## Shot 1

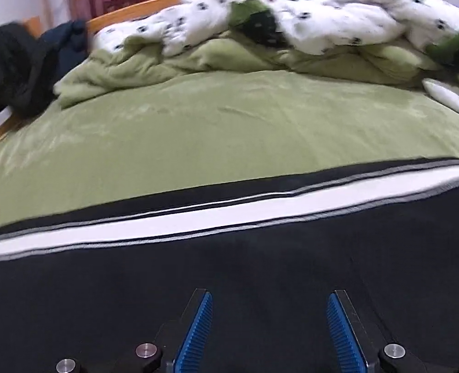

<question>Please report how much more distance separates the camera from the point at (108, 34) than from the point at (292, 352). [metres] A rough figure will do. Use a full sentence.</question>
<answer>The range offset of the point at (108, 34) beyond the point at (292, 352) is 0.68 m.</answer>
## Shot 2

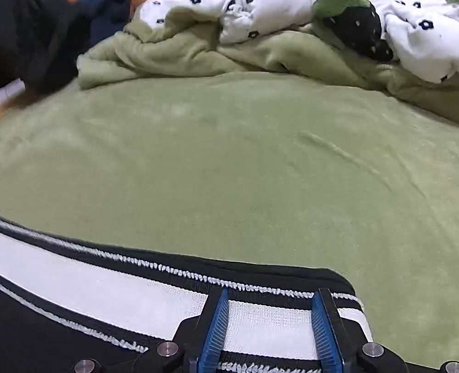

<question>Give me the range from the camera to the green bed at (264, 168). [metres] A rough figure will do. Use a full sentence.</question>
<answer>In camera coordinates, the green bed at (264, 168) has a depth of 0.28 m.</answer>
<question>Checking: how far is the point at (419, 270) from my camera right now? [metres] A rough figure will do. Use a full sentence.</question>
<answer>Along the camera's viewing axis, the point at (419, 270) is 0.17 m out.</answer>
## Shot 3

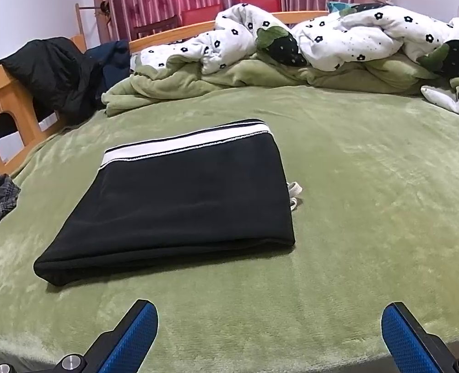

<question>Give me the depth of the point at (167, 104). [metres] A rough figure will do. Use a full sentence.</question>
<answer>Along the camera's viewing axis, the point at (167, 104) is 0.92 m out.</answer>
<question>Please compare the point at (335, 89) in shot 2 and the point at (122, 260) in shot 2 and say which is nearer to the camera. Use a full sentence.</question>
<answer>For the point at (335, 89) in shot 2 versus the point at (122, 260) in shot 2, closer to the camera is the point at (122, 260) in shot 2.</answer>
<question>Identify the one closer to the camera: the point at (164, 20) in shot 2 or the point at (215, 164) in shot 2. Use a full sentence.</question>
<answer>Comparing the point at (164, 20) in shot 2 with the point at (215, 164) in shot 2, the nearer to the camera is the point at (215, 164) in shot 2.</answer>
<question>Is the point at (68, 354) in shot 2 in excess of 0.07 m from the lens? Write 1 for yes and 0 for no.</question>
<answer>1</answer>
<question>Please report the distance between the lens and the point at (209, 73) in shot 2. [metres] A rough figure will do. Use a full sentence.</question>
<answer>Measured from the camera, the point at (209, 73) in shot 2 is 0.57 m away.</answer>
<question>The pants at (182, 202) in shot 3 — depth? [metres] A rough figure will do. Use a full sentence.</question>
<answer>Relative to the camera, the pants at (182, 202) in shot 3 sits at a depth of 0.35 m.</answer>
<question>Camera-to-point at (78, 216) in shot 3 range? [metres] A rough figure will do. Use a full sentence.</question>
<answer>In camera coordinates, the point at (78, 216) in shot 3 has a depth of 0.38 m.</answer>
